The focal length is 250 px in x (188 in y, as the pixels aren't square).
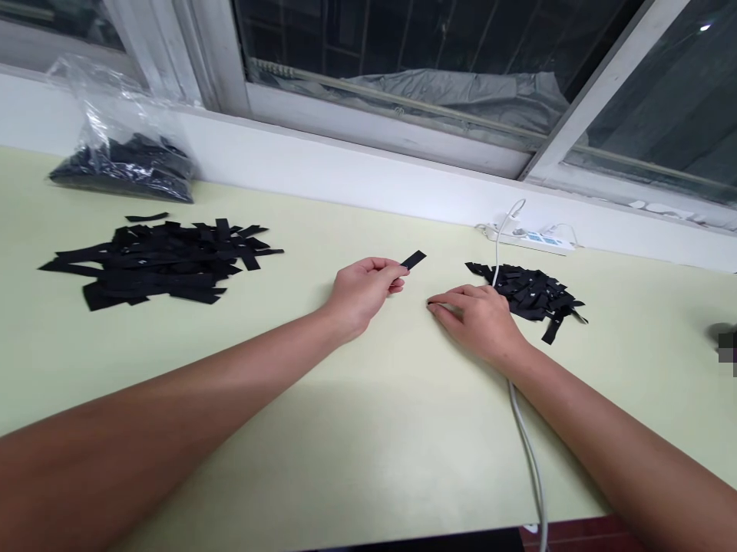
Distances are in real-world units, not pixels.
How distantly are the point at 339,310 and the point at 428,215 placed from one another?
41.4 cm

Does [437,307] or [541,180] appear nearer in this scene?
[437,307]

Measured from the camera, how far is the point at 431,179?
20.26 inches

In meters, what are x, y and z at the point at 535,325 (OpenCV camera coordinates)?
(0.248, 0.100, 0.331)

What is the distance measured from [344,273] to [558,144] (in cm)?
61.4

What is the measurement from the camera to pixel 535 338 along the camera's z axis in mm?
312

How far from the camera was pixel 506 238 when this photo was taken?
522 millimetres

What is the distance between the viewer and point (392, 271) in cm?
27.7

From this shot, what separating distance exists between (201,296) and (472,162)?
634mm

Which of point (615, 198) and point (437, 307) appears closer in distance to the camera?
point (437, 307)

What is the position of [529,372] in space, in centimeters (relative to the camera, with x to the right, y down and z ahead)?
(15.7, 12.7, 21.9)

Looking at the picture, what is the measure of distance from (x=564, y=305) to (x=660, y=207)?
612mm

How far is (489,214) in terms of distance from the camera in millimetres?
565

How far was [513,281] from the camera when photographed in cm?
36.0

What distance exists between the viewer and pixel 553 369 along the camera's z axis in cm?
21.8

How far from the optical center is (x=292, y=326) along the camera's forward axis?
236 mm

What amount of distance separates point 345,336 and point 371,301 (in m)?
0.051

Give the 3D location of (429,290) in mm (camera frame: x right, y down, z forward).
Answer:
(96, 30, 377)

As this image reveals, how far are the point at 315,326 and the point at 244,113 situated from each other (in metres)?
0.625

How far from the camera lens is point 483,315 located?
10.18 inches
